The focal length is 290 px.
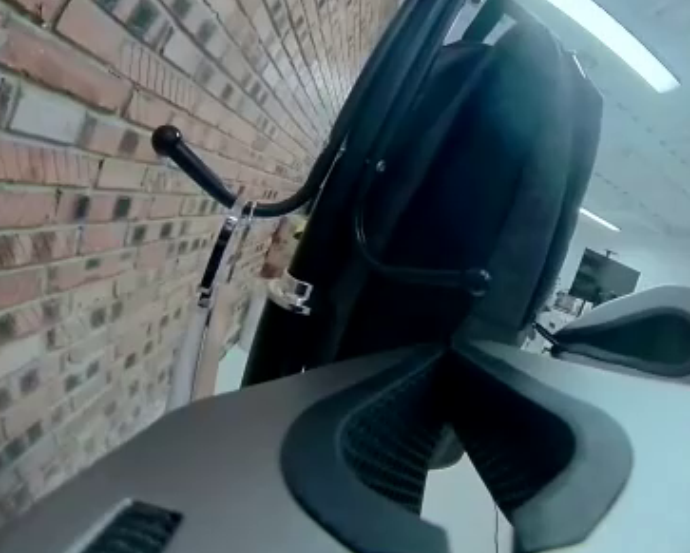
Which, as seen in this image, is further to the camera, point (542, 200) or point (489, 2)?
point (489, 2)

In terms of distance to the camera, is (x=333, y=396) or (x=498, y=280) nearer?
(x=333, y=396)

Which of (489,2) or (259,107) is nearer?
(489,2)

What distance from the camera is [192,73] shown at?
471mm

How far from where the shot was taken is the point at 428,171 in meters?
0.183

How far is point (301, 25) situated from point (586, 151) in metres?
0.906

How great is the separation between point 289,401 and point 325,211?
0.162 metres

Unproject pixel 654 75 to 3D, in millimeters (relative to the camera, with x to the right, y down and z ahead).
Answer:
(1754, -1126, 738)

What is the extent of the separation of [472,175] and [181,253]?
2.882ft

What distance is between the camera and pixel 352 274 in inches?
8.70

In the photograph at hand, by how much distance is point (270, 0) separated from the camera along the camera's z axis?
49.8cm

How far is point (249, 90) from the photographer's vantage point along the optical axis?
2.273ft

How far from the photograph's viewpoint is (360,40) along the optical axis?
1.200 m

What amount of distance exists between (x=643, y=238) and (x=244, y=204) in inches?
187.41

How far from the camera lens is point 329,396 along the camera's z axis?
0.275ft

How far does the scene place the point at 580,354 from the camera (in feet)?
0.429

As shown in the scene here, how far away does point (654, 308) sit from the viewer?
0.358ft

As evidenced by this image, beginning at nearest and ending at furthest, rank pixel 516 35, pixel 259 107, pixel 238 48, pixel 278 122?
pixel 516 35 < pixel 238 48 < pixel 259 107 < pixel 278 122

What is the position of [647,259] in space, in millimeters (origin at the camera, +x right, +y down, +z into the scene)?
(4054, 19, 2553)

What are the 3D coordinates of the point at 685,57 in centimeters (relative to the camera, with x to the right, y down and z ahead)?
(213.6, -134.9, 61.6)

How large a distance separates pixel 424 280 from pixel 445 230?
36mm

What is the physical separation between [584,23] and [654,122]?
1.642 meters

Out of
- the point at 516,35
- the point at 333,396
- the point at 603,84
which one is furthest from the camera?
the point at 603,84
